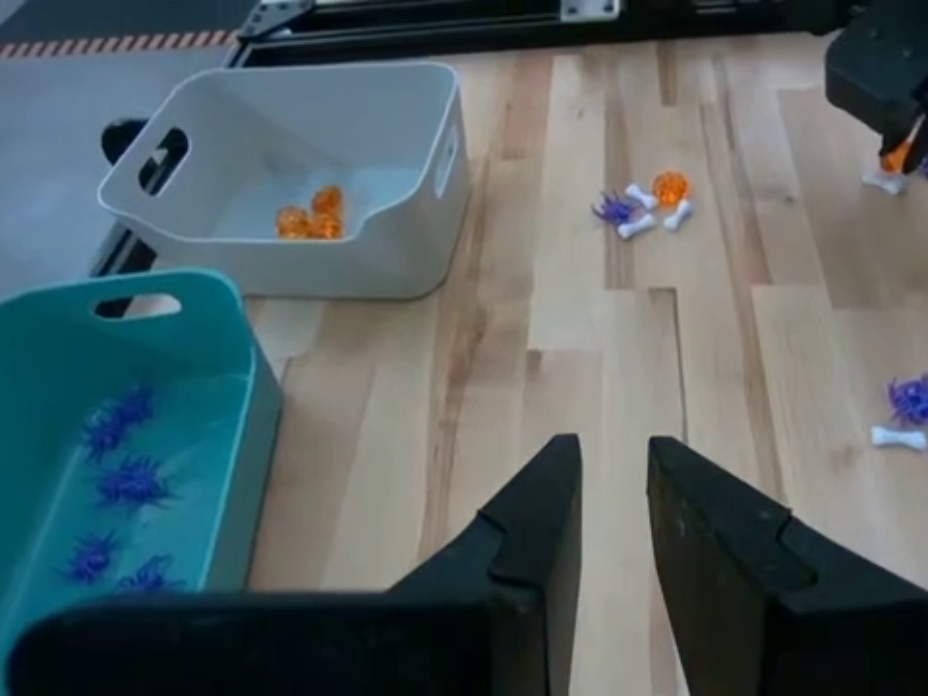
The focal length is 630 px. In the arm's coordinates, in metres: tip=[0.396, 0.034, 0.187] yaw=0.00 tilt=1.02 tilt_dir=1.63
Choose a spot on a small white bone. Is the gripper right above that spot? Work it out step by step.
Small white bone: at (886, 437)
Spot straight below the gripper: (630, 682)
Gap right in the picture ≈ 0.133 m
Gap up in the picture ≈ 0.104 m
Picture right, in the arm's axes = (cos(yaw), sin(yaw)) = (cos(0.00), sin(0.00)) = (1.000, 0.000)
Picture up, in the arm's axes = (-sin(yaw), cos(yaw)) = (0.000, 1.000)
Move = gap right * picture right + gap up * picture up = 0.133 * (1.000, 0.000) + 0.104 * (0.000, 1.000) = (0.133, 0.104) m
Target = tip + move = (0.396, 0.034) + (0.133, 0.104) = (0.529, 0.138) m
Distance to move = sqrt(0.133^2 + 0.104^2) = 0.169 m
Lined up (within 0.02 m)? 0.169 >= 0.02, so no
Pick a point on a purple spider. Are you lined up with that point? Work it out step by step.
Purple spider: at (921, 397)
Spot straight below the gripper: (630, 682)
Gap right in the picture ≈ 0.155 m
Gap up in the picture ≈ 0.125 m
Picture right, in the arm's axes = (cos(yaw), sin(yaw)) = (cos(0.00), sin(0.00)) = (1.000, 0.000)
Picture up, in the arm's axes = (-sin(yaw), cos(yaw)) = (0.000, 1.000)
Move = gap right * picture right + gap up * picture up = 0.155 * (1.000, 0.000) + 0.125 * (0.000, 1.000) = (0.155, 0.125) m
Target = tip + move = (0.396, 0.034) + (0.155, 0.125) = (0.551, 0.159) m
Distance to move = sqrt(0.155^2 + 0.125^2) = 0.199 m
Lined up (within 0.02 m)? 0.199 >= 0.02, so no
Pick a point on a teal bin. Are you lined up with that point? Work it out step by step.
Teal bin: at (43, 368)
Spot straight below the gripper: (630, 682)
Gap right in the picture ≈ -0.301 m
Gap up in the picture ≈ 0.146 m
Picture right, in the arm's axes = (cos(yaw), sin(yaw)) = (cos(0.00), sin(0.00)) = (1.000, 0.000)
Picture up, in the arm's axes = (-sin(yaw), cos(yaw)) = (0.000, 1.000)
Move = gap right * picture right + gap up * picture up = -0.301 * (1.000, 0.000) + 0.146 * (0.000, 1.000) = (-0.301, 0.146) m
Target = tip + move = (0.396, 0.034) + (-0.301, 0.146) = (0.095, 0.180) m
Distance to move = sqrt((-0.301)^2 + 0.146^2) = 0.335 m
Lined up (within 0.02 m)? 0.335 >= 0.02, so no
